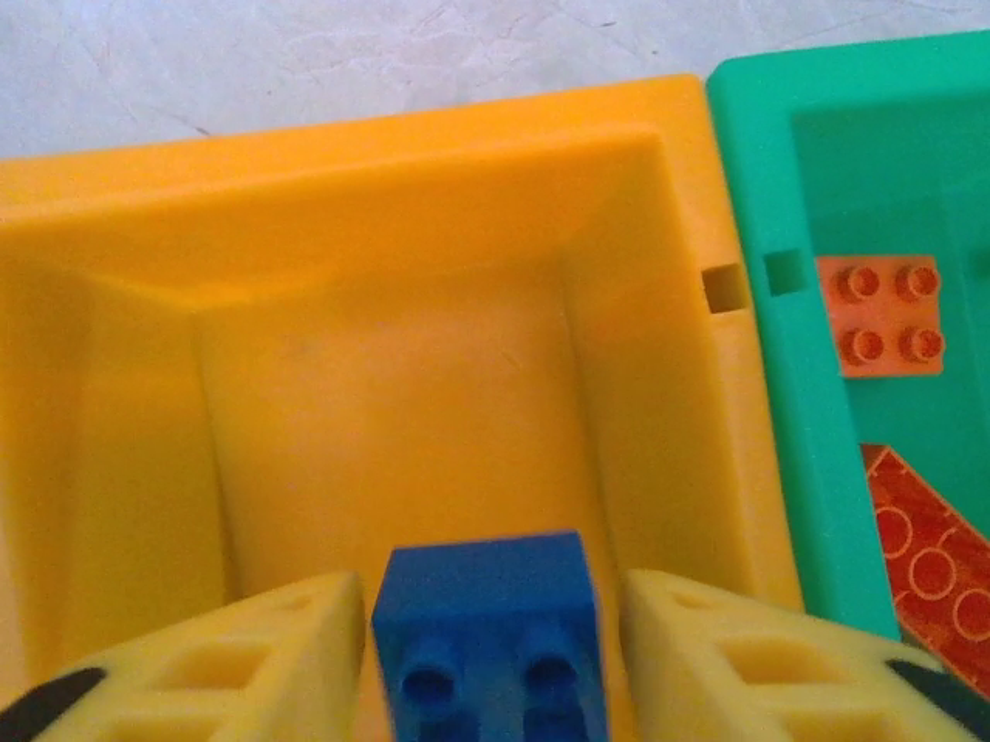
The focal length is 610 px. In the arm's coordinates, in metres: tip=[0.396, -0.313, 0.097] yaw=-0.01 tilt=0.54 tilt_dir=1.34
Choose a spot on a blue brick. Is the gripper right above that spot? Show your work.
Blue brick: at (488, 619)
Spot straight below the gripper: (491, 602)
Gap right in the picture ~ -0.002 m
Gap up in the picture ~ 0.000 m
Picture right, in the arm's axes = (cos(yaw), sin(yaw)) = (cos(-0.01), sin(-0.01)) = (1.000, -0.010)
Picture up, in the arm's axes = (-sin(yaw), cos(yaw)) = (0.010, 1.000)
Move = gap right * picture right + gap up * picture up = -0.002 * (1.000, -0.010) + 0.000 * (0.010, 1.000) = (-0.002, 0.000) m
Target = tip + move = (0.396, -0.313) + (-0.002, 0.000) = (0.394, -0.313) m
Distance to move = sqrt((-0.002)**2 + 0.000**2) = 0.002 m
Lined up (within 0.02 m)? 0.002 < 0.02, so yes
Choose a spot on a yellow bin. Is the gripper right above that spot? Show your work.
Yellow bin: at (387, 139)
Spot straight below the gripper: (491, 602)
Gap right in the picture ~ -0.016 m
Gap up in the picture ~ 0.070 m
Picture right, in the arm's axes = (cos(yaw), sin(yaw)) = (cos(-0.01), sin(-0.01)) = (1.000, -0.010)
Picture up, in the arm's axes = (-sin(yaw), cos(yaw)) = (0.010, 1.000)
Move = gap right * picture right + gap up * picture up = -0.016 * (1.000, -0.010) + 0.070 * (0.010, 1.000) = (-0.015, 0.070) m
Target = tip + move = (0.396, -0.313) + (-0.015, 0.070) = (0.381, -0.243) m
Distance to move = sqrt((-0.015)**2 + 0.070**2) = 0.072 m
Lined up (within 0.02 m)? 0.072 >= 0.02, so no
